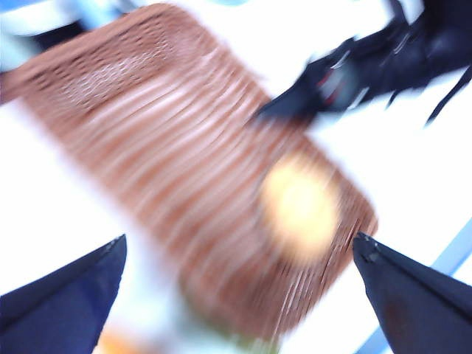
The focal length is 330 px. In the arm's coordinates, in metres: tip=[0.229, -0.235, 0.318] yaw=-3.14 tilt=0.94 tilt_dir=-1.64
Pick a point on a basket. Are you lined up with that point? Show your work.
Basket: pixel (169, 161)
Spot straight below the gripper: (220, 337)
Error right in the image ≈ -0.061 m
Error up in the image ≈ 0.159 m
Image right, in the arm's axes = (cos(yaw), sin(yaw)) = (cos(-3.14), sin(-3.14)) = (-1.000, -0.002)
Image up, in the arm's axes = (-sin(yaw), cos(yaw)) = (0.002, -1.000)
Move = error right * image right + error up * image up = -0.061 * (-1.000, -0.002) + 0.159 * (0.002, -1.000) = (0.061, -0.159) m
Goal = tip + move = (0.229, -0.235) + (0.061, -0.159) = (0.290, -0.394) m
Length of the move = sqrt(0.061^2 + (-0.159)^2) = 0.170 m
Lined up (within 0.02 m)? 0.170 >= 0.02, so no
